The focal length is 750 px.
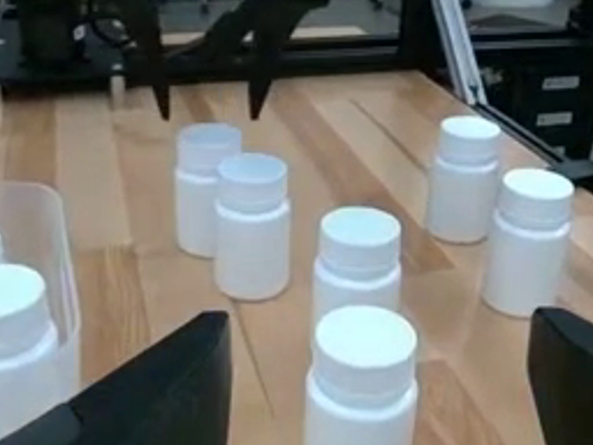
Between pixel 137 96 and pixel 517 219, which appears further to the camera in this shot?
pixel 137 96

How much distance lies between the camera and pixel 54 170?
1.778ft

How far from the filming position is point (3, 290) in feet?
0.899

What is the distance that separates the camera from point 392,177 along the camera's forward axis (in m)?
0.548

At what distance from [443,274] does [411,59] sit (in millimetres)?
408

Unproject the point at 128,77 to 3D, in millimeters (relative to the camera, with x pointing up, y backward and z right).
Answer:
(136, -707, -157)

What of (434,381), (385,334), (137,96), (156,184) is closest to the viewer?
(385,334)

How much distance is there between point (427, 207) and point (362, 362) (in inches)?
9.42

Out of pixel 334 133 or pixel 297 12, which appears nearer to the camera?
pixel 297 12

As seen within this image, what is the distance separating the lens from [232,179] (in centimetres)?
37.4

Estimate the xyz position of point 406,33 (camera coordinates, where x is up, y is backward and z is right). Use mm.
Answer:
(196, -774, 115)

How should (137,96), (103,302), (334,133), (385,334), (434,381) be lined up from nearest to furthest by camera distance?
(385,334) < (434,381) < (103,302) < (334,133) < (137,96)

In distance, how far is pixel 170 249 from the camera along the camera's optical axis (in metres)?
0.448

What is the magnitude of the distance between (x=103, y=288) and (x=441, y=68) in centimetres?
48.4

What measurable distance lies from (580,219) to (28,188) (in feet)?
1.130

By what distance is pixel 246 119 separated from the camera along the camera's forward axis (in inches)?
25.42

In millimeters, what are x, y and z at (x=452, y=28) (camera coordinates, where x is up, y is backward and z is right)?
(189, -726, 153)

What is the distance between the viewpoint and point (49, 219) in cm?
33.9

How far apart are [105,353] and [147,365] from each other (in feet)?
0.939

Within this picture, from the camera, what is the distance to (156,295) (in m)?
0.405

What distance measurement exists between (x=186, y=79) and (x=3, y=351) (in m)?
0.490

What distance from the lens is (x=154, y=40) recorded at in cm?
38.0

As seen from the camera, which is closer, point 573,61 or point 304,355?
point 304,355
